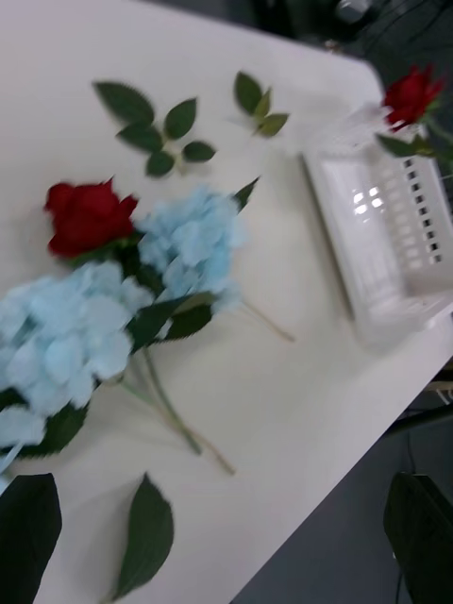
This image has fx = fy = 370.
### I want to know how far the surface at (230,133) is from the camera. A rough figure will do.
Roughly 54 cm.

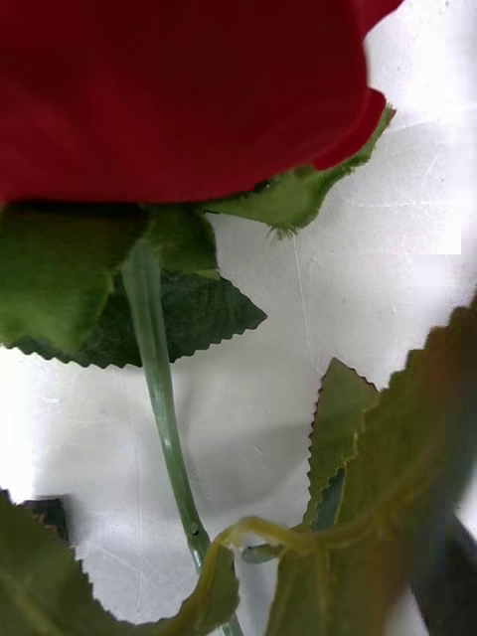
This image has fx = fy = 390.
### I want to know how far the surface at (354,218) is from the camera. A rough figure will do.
Roughly 9 cm.

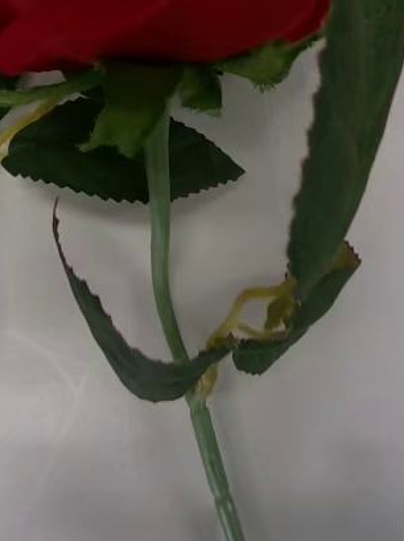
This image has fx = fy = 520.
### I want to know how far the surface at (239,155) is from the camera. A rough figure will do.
Roughly 14 cm.

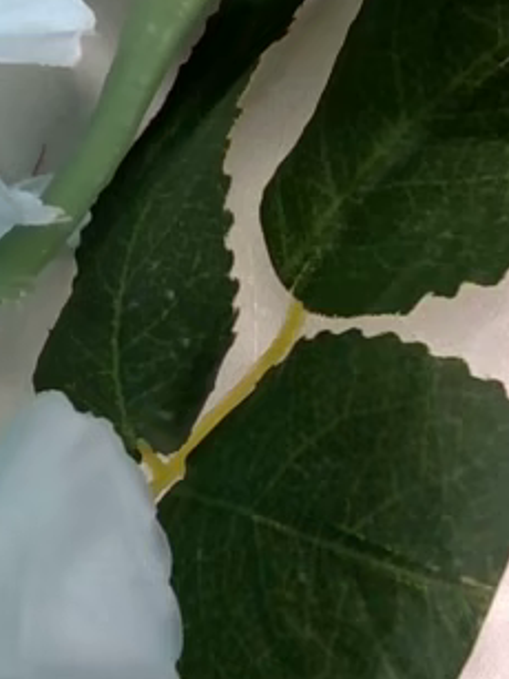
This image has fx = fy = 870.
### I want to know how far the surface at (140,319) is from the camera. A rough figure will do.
Roughly 9 cm.

